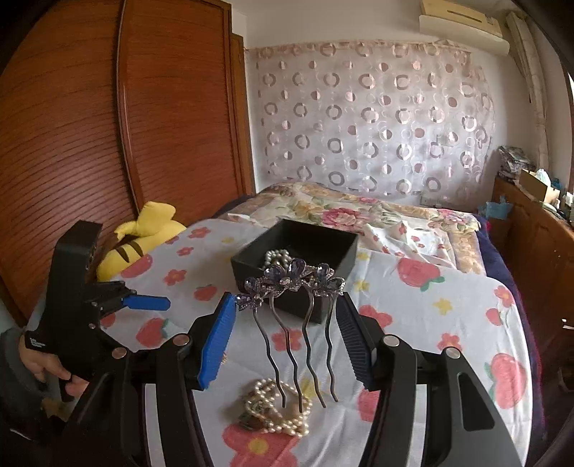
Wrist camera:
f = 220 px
Tell me the distance between point column 237, row 155 and the black box @ column 287, row 302. Answer in a sentence.
=> Point column 237, row 155 and the black box @ column 287, row 302 sit about 1.23 m from each other.
Checking: how far is the bedspread @ column 448, row 316 from my camera right now? Answer in a sentence.
=> The distance from the camera to the bedspread @ column 448, row 316 is 0.22 m.
please estimate depth for point column 413, row 80
Answer in a sentence.
=> The photo places point column 413, row 80 at a depth of 1.23 m.
From this vantage point, how far off is the black box @ column 287, row 302? Answer in a sentence.
=> From the lens, the black box @ column 287, row 302 is about 0.25 m away.
